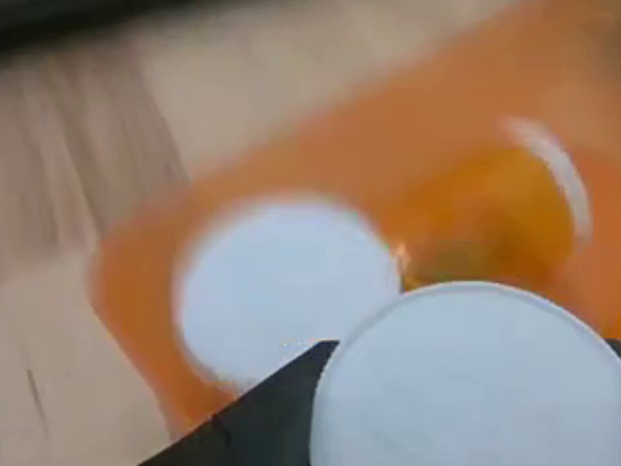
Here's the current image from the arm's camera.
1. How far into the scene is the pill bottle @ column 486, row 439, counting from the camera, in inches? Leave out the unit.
3.0
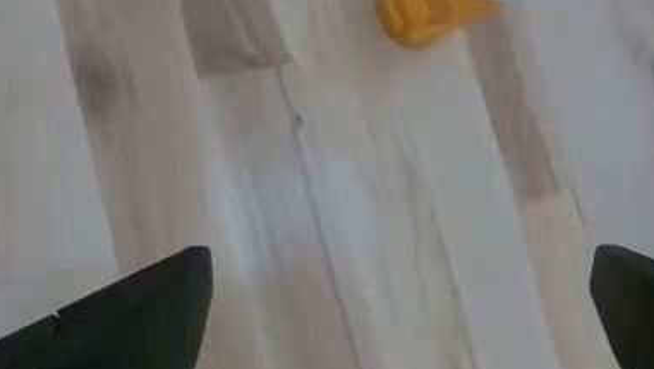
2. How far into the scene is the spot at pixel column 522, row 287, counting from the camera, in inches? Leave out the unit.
10.2
